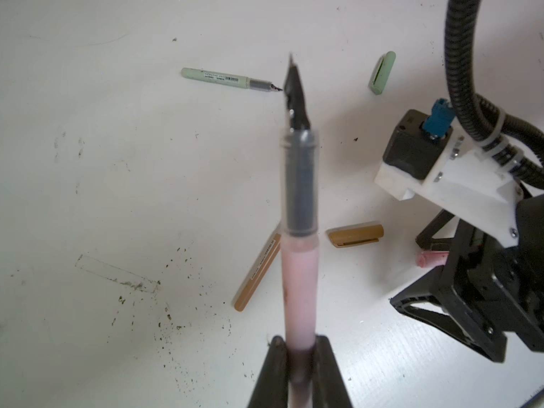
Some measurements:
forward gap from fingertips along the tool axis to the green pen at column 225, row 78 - 26.2 cm
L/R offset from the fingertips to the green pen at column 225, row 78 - 9.0 cm left
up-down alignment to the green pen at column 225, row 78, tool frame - 9.5 cm up
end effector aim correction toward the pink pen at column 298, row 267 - 0.1 cm left and 4.1 cm up
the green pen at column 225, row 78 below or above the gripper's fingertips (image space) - above
